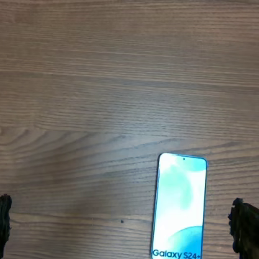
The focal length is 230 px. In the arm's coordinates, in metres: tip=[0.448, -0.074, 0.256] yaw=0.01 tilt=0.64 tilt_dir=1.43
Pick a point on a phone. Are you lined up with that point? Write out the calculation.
Phone: at (178, 208)
Going straight down, the gripper lands at: (103, 182)
Offset right in the picture ≈ 0.112 m
Offset up in the picture ≈ -0.037 m
Picture right, in the arm's axes = (cos(yaw), sin(yaw)) = (cos(0.01), sin(0.01)) = (1.000, 0.010)
Picture up, in the arm's axes = (-sin(yaw), cos(yaw)) = (-0.010, 1.000)
Move = offset right × picture right + offset up × picture up = 0.112 × (1.000, 0.010) + (-0.037) × (-0.010, 1.000) = (0.112, -0.036) m
Goal = tip + move = (0.448, -0.074) + (0.112, -0.036) = (0.560, -0.110) m
Distance to move = √(0.112² + (-0.036)²) = 0.118 m
Lined up (within 0.02 m)? 0.118 ≥ 0.02, so no
